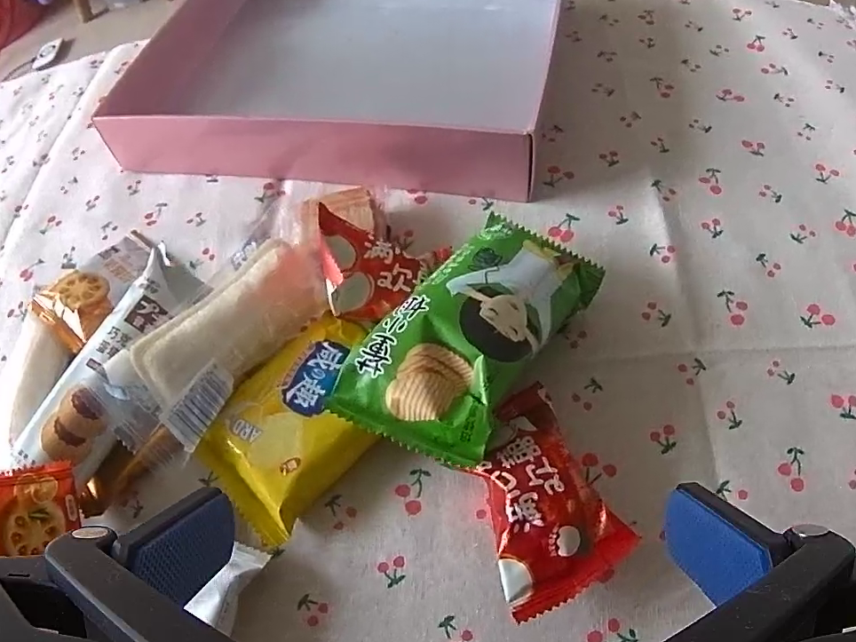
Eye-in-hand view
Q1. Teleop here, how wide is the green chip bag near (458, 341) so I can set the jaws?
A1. 1.9 inches

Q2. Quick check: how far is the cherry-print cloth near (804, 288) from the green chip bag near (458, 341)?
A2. 6.8 inches

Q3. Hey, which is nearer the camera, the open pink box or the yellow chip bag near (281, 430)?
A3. the yellow chip bag

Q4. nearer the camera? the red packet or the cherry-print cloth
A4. the red packet

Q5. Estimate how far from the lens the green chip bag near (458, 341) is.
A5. 8.8 inches

